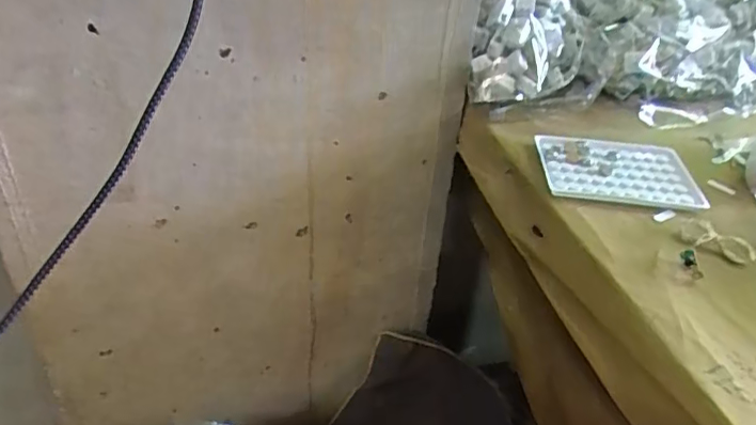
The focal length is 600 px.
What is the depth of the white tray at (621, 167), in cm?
56.1
